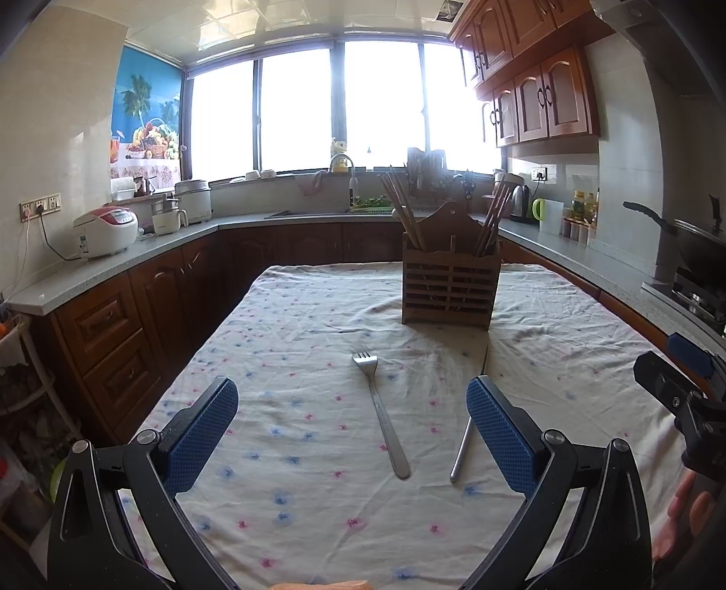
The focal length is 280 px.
> Estimate the distance from the camera to the wooden cutlery holder seen at [449, 291]. Tell me briefly.
Around 0.396 m.
> depth check: the grey speckled countertop seen at [586, 261] beyond the flowery tablecloth seen at [318, 363]? Return a boolean.
True
> Estimate the camera's range to the spot at pixel [484, 208]. Tell me briefly.
Roughly 1.696 m from the viewpoint.
